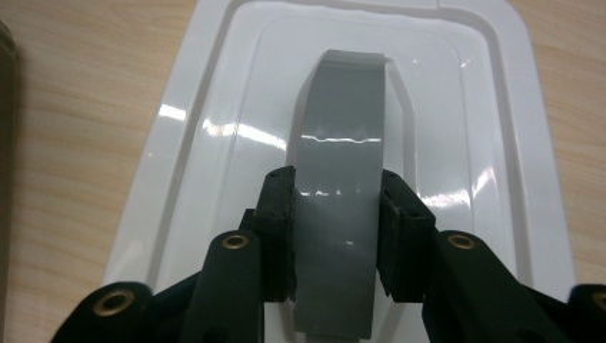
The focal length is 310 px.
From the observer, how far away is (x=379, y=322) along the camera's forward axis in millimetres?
115

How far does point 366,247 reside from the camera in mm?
83

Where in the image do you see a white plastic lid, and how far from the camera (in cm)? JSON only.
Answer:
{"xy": [207, 143], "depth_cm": 14.3}

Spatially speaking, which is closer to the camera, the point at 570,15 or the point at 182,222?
the point at 182,222

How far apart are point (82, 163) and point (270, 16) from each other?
0.120m

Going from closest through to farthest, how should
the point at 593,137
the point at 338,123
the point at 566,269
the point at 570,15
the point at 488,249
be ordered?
the point at 488,249, the point at 338,123, the point at 566,269, the point at 593,137, the point at 570,15

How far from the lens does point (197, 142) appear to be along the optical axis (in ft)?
0.469

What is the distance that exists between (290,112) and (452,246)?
0.101 m

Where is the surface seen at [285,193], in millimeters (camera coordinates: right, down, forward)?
(-5, 6, 83)

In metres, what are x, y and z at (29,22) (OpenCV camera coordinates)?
(-0.146, -0.080, 0.165)

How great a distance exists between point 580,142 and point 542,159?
0.076 ft

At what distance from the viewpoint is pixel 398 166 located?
14.1cm

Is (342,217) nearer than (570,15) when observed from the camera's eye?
Yes

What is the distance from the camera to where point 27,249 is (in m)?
0.125

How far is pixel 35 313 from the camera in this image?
0.117 meters

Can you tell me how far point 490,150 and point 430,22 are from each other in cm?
8.0

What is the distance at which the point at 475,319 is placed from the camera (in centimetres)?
4.9

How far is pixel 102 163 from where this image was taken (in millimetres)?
138
